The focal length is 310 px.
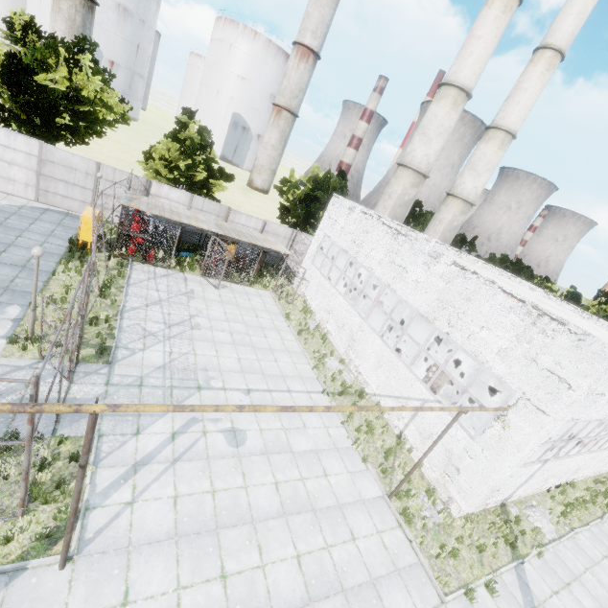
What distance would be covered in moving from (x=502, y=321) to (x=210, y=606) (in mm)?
11939

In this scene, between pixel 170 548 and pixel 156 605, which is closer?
pixel 156 605

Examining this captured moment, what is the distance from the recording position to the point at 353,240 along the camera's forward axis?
64.7 feet

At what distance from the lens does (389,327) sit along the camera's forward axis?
2266 cm

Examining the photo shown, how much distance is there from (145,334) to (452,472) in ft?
44.7

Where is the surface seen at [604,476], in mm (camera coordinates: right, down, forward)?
(18340, 10484, 18702)

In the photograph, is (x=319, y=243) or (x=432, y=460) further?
(x=319, y=243)

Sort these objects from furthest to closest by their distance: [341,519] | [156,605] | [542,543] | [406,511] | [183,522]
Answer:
[542,543]
[406,511]
[341,519]
[183,522]
[156,605]

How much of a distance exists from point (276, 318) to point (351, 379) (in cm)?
595

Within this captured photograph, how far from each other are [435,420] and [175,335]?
11.9 m

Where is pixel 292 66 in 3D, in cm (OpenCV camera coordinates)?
(-231, -4585, 5904)

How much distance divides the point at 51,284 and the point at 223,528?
12430 mm

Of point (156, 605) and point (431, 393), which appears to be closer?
point (156, 605)

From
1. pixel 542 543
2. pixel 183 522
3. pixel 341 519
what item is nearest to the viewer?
pixel 183 522

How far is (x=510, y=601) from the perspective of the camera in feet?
31.3

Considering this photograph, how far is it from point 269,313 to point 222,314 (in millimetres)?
3481

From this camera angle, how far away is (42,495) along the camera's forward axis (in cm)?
676

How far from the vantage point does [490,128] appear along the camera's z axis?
27.1 m

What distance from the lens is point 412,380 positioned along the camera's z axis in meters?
14.1

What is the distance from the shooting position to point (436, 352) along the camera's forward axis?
1897 centimetres

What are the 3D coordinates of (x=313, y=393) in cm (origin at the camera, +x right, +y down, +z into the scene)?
(43, 419, 1439)

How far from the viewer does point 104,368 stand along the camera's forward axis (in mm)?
10774

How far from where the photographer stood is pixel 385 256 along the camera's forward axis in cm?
1702
